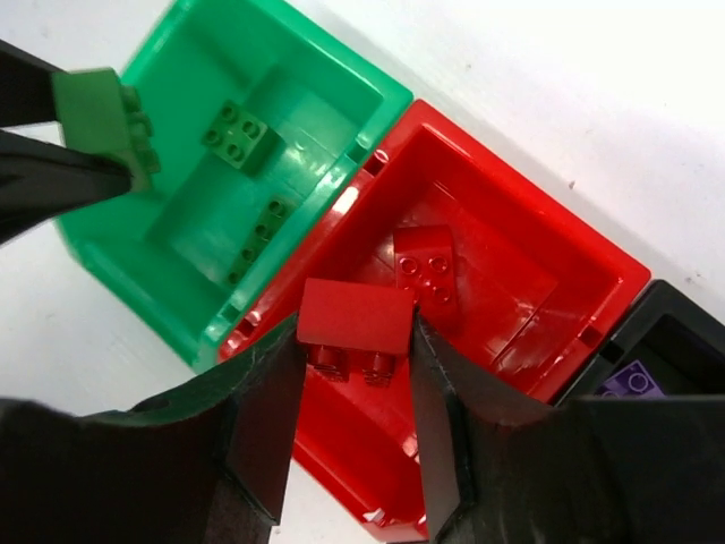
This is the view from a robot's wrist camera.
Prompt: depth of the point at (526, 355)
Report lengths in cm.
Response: 21.7

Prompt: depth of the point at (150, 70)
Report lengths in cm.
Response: 20.7

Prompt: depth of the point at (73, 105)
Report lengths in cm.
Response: 14.4

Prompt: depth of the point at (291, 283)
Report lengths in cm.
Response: 19.2

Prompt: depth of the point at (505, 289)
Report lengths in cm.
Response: 25.1

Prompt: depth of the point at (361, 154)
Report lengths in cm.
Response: 19.0

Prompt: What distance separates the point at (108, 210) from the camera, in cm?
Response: 24.6

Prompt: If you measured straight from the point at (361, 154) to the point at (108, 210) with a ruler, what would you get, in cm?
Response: 15.4

